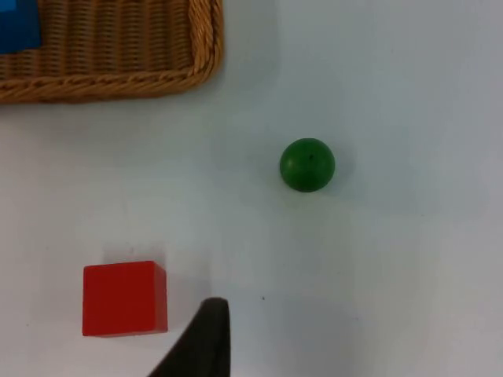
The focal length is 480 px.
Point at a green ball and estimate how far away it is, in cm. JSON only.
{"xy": [306, 165], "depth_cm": 37.4}
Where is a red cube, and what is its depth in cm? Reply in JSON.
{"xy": [124, 298], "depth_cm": 32.8}
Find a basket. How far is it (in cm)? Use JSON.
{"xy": [119, 82], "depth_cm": 37.0}
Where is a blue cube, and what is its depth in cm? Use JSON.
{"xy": [17, 23], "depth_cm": 39.4}
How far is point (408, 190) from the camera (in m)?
0.403
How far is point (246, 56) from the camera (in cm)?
44.5
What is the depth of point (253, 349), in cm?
36.5
